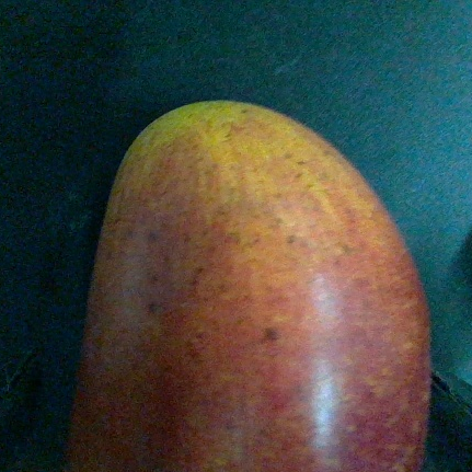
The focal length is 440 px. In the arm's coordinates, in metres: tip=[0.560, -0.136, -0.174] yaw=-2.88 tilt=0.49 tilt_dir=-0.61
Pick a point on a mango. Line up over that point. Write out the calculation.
Mango: at (251, 330)
Spot straight below the gripper: (219, 365)
Offset right in the picture: about 0.013 m
Offset up in the picture: about 0.020 m
Picture right, in the arm's axes = (cos(yaw), sin(yaw)) = (cos(-2.88), sin(-2.88)) = (-0.966, -0.259)
Picture up, in the arm's axes = (-sin(yaw), cos(yaw)) = (0.259, -0.966)
Move = offset right * picture right + offset up * picture up = 0.013 * (-0.966, -0.259) + 0.020 * (0.259, -0.966) = (-0.007, -0.023) m
Goal = tip + move = (0.560, -0.136) + (-0.007, -0.023) = (0.553, -0.159) m
Distance to move = sqrt((-0.007)^2 + (-0.023)^2) = 0.024 m
Lined up already (within 0.02 m)? 0.024 >= 0.02, so no
